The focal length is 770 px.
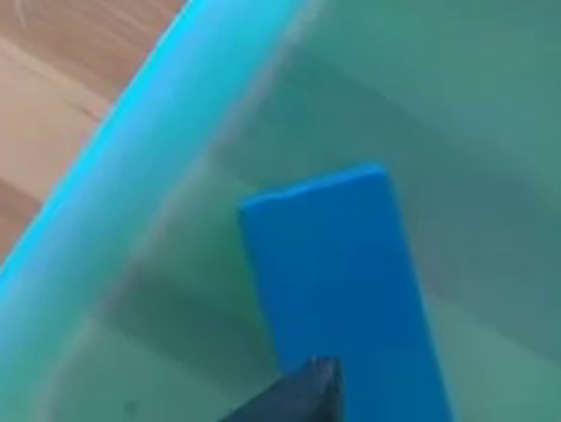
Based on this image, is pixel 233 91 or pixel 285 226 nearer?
pixel 285 226

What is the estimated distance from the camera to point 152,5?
0.589ft

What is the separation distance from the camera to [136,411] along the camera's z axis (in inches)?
7.33

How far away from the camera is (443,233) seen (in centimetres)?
18.2

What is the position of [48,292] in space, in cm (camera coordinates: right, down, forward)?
(-4.9, 1.8, 18.0)

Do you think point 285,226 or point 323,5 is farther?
point 323,5

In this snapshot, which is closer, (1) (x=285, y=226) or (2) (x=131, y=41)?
(1) (x=285, y=226)

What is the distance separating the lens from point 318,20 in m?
0.178

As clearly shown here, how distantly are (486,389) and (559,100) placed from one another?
7.4 centimetres

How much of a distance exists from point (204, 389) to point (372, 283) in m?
0.058

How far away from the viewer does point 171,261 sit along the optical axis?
0.602 ft

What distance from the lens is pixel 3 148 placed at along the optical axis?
183 millimetres

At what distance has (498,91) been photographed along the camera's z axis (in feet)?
0.586

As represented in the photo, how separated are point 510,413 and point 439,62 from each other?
0.292 feet

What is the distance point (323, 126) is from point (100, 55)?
0.051m

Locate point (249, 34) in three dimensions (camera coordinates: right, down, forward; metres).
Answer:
(-0.006, -0.038, 0.175)

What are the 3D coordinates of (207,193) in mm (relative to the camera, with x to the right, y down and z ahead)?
(-16, -4, 182)

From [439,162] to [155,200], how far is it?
0.066 m

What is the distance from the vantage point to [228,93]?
0.585 ft

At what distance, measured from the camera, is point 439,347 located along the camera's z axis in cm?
18.4
